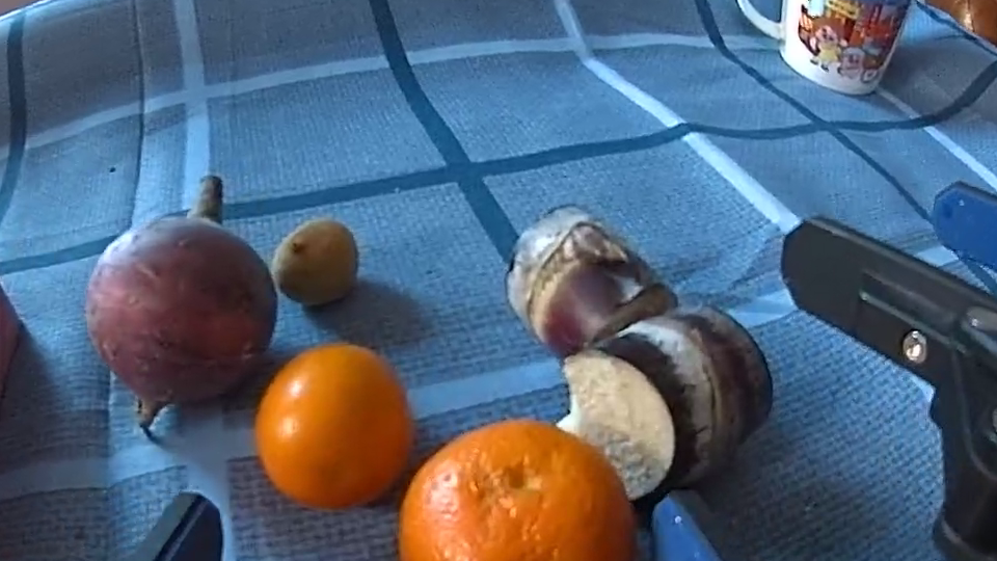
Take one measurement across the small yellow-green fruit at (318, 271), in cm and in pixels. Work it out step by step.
Real span ≈ 2.6 cm
Edge pixels: (302, 223), (329, 305)
Apparent span = √((329 − 302)² + (305 − 223)²) = 86 px
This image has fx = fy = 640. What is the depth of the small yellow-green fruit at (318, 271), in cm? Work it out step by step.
Depth = focal length × real span ÷ apparent span = 640 × 2.6 ÷ 86 = 19.3 cm
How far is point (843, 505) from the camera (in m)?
0.138
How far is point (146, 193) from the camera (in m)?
0.237
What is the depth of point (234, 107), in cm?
28.1
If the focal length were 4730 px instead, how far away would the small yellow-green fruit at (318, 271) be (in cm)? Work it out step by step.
Depth = focal length × real span ÷ apparent span = 4730 × 2.6 ÷ 86 = 143.0 cm
